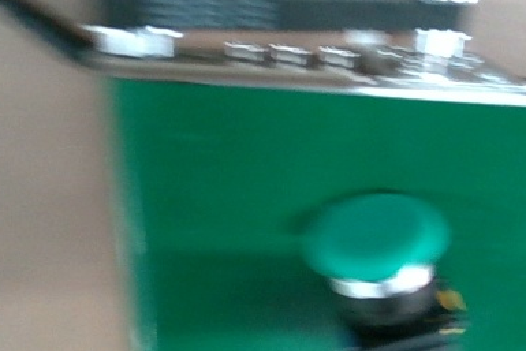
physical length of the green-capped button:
1.9 inches
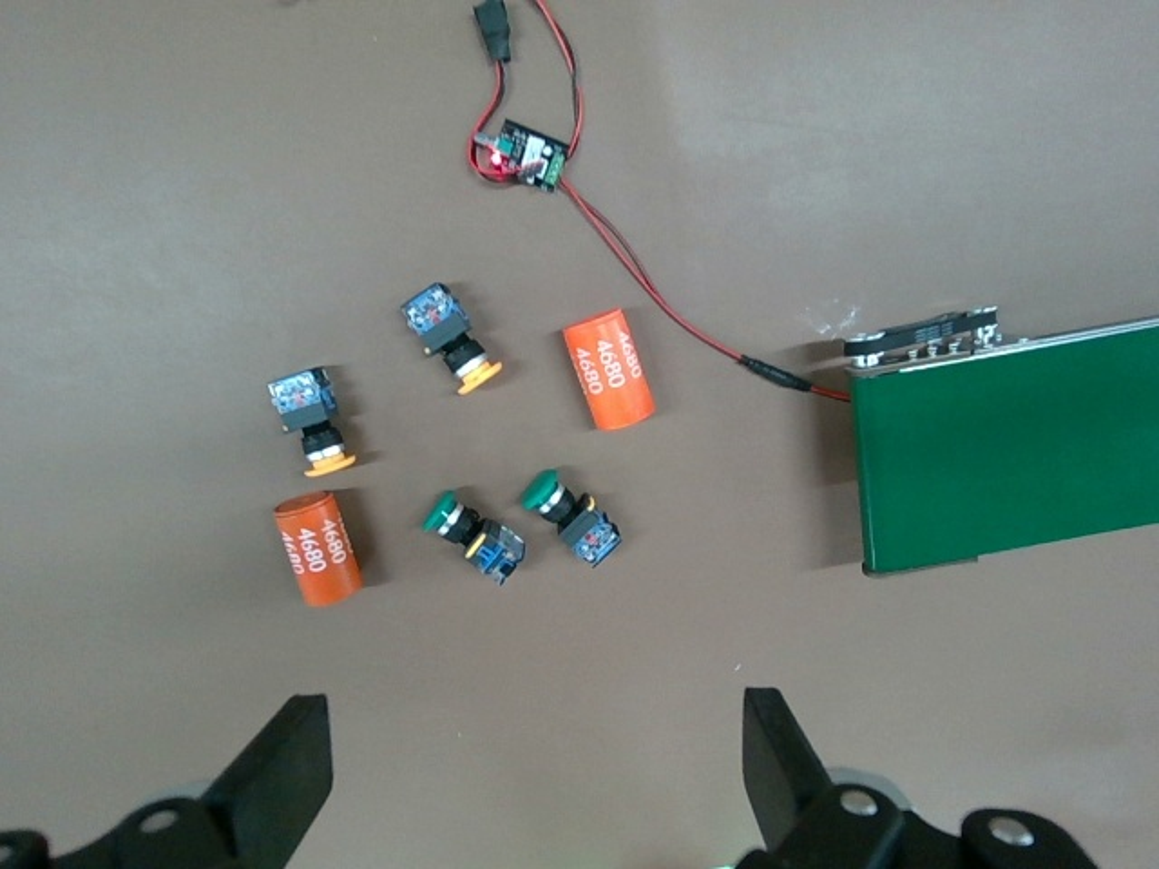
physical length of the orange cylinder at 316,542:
3.3 inches
